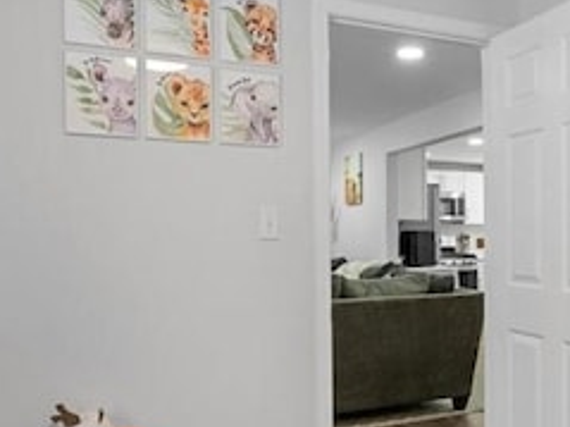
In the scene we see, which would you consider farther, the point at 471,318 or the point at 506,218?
the point at 471,318

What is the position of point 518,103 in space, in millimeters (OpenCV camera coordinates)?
(927, -431, 2489)

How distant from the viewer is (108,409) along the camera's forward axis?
225 centimetres

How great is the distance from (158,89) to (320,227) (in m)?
0.73

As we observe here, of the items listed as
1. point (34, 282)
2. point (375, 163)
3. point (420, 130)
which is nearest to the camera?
point (34, 282)

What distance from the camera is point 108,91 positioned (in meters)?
2.29

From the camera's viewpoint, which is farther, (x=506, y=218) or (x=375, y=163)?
(x=375, y=163)

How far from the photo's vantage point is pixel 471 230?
30.4ft

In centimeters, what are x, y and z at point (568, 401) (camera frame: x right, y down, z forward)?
(101, 67, 219)

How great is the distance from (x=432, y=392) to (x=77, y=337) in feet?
9.09

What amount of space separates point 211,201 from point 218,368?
0.58m

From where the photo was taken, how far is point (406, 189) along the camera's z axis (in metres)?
7.69

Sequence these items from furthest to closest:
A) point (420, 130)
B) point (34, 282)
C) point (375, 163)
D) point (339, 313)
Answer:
point (375, 163) → point (420, 130) → point (339, 313) → point (34, 282)

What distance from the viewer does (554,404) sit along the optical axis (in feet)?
7.42

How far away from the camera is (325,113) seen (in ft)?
8.15

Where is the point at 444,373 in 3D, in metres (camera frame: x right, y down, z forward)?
(1.09, 1.08, 4.30)

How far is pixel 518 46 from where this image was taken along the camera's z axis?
247cm

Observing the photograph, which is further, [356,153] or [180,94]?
[356,153]

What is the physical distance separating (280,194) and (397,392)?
2.30m

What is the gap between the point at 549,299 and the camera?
2.30 m

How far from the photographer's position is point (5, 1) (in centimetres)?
222

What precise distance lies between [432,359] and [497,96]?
7.12ft

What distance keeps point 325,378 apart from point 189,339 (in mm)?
519
